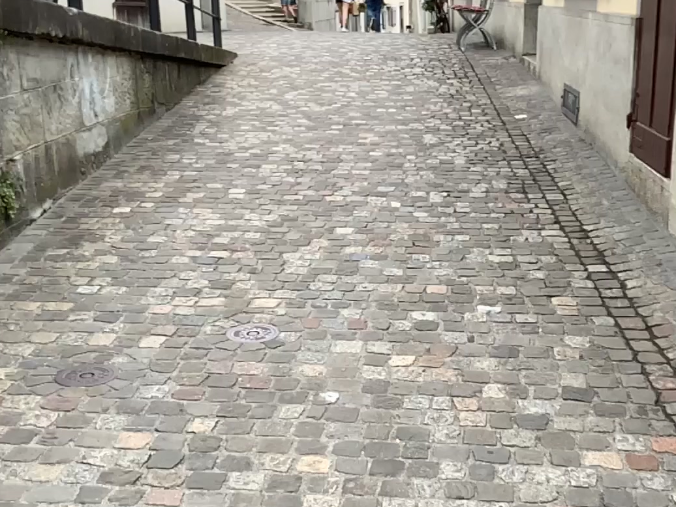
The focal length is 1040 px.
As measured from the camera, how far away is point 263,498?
2.69m

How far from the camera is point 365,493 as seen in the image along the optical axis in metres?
2.70

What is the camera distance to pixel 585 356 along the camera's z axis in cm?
357

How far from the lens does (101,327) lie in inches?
153

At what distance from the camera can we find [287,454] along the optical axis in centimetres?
291

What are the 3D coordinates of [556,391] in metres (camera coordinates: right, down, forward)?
(0.71, 0.44, 3.31)

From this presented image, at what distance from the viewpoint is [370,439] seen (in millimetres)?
2998

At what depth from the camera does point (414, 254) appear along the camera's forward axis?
15.5 ft

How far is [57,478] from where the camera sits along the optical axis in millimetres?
2799

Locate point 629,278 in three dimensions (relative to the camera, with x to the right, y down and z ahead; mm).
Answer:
(1234, 103, 4312)

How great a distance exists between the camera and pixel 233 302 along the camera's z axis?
412 cm
